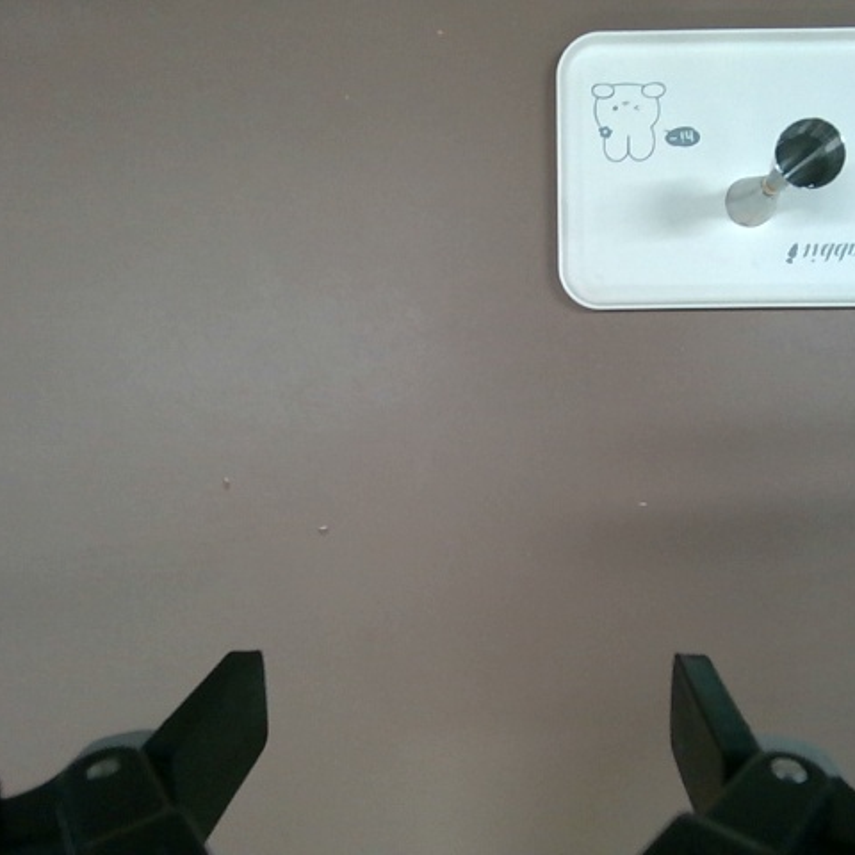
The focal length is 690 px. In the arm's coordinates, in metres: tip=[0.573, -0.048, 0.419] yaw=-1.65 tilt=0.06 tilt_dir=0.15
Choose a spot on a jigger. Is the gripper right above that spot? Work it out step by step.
Jigger: at (809, 150)
Spot straight below the gripper: (507, 493)
Offset right in the image ≈ 0.206 m
Offset up in the image ≈ 0.236 m
Image right, in the arm's axes = (cos(yaw), sin(yaw)) = (cos(-1.65), sin(-1.65)) = (-0.079, -0.997)
Image up, in the arm's axes = (-sin(yaw), cos(yaw)) = (0.997, -0.079)
Move = offset right × image right + offset up × image up = 0.206 × (-0.079, -0.997) + 0.236 × (0.997, -0.079) = (0.219, -0.224) m
Target = tip + move = (0.573, -0.048) + (0.219, -0.224) = (0.792, -0.272) m
Distance to move = √(0.219² + (-0.224)²) = 0.313 m
Lined up (within 0.02 m)? 0.313 ≥ 0.02, so no
